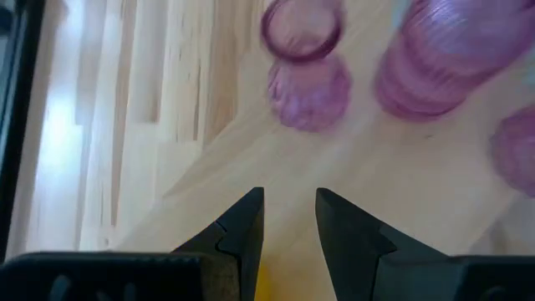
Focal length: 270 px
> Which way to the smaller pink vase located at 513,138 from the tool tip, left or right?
Right.
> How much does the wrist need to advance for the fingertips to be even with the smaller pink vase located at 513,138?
About 70 millimeters.
